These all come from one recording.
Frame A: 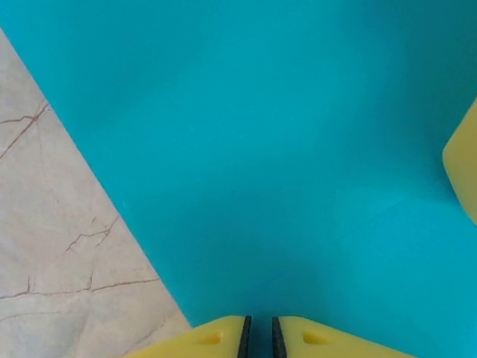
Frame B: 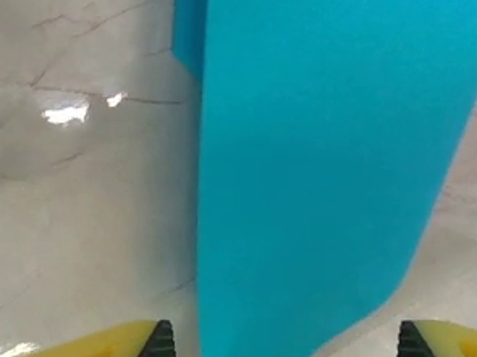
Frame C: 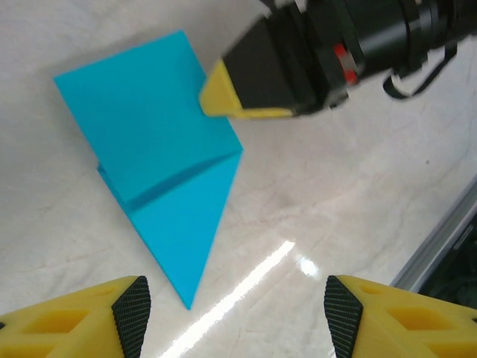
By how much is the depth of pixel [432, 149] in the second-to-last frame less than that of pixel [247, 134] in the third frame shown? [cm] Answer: 8 centimetres.
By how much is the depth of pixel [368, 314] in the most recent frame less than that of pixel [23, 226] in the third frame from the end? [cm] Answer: 3 centimetres.
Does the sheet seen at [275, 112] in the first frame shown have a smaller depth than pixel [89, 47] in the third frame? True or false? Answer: True.
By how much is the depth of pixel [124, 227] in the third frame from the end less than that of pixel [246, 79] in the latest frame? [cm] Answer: 9 centimetres.
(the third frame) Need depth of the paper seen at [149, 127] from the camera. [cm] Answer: 21 centimetres.
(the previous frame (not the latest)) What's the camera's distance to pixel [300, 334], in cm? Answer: 19 centimetres.
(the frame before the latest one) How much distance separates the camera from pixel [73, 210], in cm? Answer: 12 centimetres.
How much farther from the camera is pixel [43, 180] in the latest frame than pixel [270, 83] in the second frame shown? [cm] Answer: 7 centimetres.
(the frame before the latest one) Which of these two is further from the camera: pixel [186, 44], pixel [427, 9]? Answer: Pixel [427, 9].
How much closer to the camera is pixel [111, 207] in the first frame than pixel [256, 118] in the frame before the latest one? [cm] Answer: 4 centimetres.
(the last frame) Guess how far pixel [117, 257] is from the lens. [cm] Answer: 22 centimetres.
